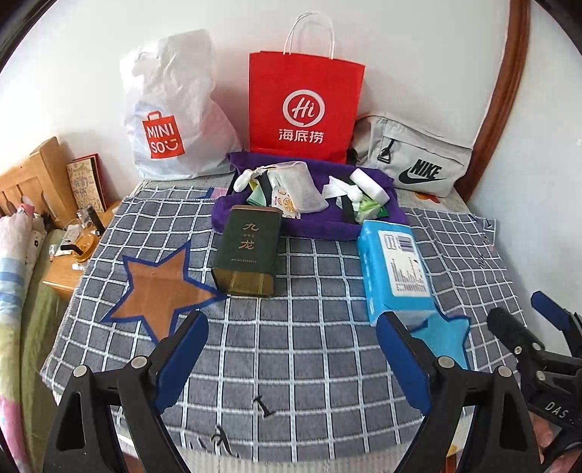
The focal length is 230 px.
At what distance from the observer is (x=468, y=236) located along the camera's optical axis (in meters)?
0.46

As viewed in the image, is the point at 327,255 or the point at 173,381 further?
the point at 327,255

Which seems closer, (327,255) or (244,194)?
(327,255)

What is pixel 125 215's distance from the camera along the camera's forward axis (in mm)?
384

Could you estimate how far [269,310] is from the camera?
301 mm

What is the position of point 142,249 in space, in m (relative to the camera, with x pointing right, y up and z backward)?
(-0.255, -0.018, -0.343)

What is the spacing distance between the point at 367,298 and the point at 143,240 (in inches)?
15.25

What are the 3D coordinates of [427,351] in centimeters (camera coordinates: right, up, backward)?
(5.3, -4.4, -7.2)

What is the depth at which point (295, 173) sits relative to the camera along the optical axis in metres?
0.44

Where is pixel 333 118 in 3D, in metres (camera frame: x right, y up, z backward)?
(0.089, 0.251, -0.445)

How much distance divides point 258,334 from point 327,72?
18.46 inches

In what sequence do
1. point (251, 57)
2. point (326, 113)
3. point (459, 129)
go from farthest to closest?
1. point (459, 129)
2. point (326, 113)
3. point (251, 57)

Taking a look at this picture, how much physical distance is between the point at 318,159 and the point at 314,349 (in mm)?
406

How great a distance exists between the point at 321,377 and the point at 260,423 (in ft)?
0.30

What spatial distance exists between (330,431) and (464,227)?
0.55 metres

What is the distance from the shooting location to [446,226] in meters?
0.47

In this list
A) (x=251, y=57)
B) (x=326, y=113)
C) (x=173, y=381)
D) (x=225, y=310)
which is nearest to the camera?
(x=173, y=381)

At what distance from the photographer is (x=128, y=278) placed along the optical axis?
0.987ft

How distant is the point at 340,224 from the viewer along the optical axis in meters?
0.38

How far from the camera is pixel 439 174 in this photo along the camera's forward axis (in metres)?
0.50

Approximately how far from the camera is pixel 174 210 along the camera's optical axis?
1.367 ft

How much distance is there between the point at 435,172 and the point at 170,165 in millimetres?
622
